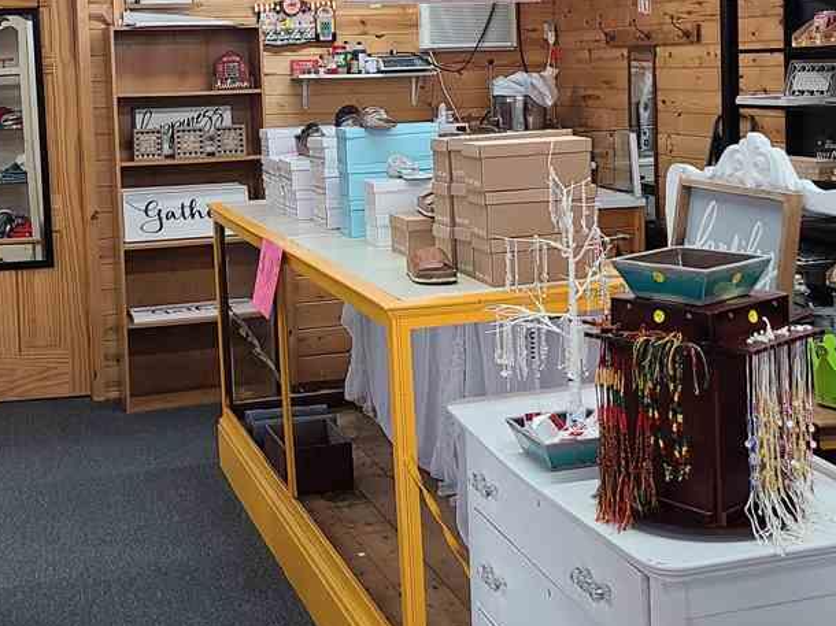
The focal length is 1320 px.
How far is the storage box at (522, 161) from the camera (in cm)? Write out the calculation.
Opposite edges: (435, 166), (591, 158)
Actual span ~ 38.3 cm
Span in the image = sqrt((591 - 435)**2 + (166 - 158)**2) = 156 px
Distance from the camera = focal length * actual span / span in the image = 1320 * 38.3 / 156 = 324.1 cm
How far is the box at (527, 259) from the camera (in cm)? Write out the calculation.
Opposite edges: (464, 265), (592, 261)
Actual span ~ 31.4 cm
Span in the image = sqrt((592 - 464)**2 + (265 - 261)**2) = 128 px
Distance from the camera = focal length * actual span / span in the image = 1320 * 31.4 / 128 = 323.8 cm
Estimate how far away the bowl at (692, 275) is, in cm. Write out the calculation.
Opposite edges: (614, 265), (768, 280)
Actual span ~ 24.7 cm
Span in the image = sqrt((768 - 614)**2 + (280 - 265)**2) = 155 px
Distance from the camera = focal length * actual span / span in the image = 1320 * 24.7 / 155 = 210.3 cm
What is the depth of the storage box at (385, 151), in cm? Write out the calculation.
Opposite edges: (336, 144), (437, 136)
Actual span ~ 32.4 cm
Span in the image = sqrt((437 - 336)**2 + (144 - 136)**2) = 101 px
Distance from the camera = focal length * actual span / span in the image = 1320 * 32.4 / 101 = 423.4 cm
